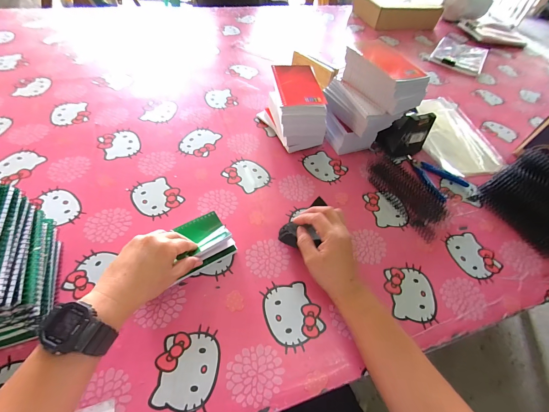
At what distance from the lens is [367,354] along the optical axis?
0.314 m

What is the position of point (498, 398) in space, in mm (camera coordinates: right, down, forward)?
(918, 791, 1086)

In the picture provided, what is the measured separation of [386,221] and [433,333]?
0.595ft

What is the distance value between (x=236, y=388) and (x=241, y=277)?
0.133m

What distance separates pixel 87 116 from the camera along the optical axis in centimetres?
56.2

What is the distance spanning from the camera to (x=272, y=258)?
16.00 inches

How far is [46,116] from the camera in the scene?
547mm

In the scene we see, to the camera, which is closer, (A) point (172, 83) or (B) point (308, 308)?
(B) point (308, 308)

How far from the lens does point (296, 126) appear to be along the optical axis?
48.2 centimetres

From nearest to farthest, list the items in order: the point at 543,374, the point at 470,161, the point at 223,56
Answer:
the point at 470,161
the point at 223,56
the point at 543,374

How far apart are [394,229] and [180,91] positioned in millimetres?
570

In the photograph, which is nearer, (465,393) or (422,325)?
(422,325)

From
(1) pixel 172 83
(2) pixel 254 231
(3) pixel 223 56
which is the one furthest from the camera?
(3) pixel 223 56

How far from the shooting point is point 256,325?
35.0cm

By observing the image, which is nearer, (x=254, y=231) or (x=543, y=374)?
(x=254, y=231)

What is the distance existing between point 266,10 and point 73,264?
44.57 inches

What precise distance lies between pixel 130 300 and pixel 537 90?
3.849ft

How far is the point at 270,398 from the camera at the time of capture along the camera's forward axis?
0.998 feet

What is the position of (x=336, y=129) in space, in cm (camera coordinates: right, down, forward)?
(12.6, -15.5, 53.7)

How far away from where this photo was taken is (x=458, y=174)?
21.46 inches

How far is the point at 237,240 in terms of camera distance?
1.374 feet

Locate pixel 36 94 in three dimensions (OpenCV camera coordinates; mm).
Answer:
(-535, -251, 594)

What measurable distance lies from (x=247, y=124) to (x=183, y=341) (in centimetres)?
43.8
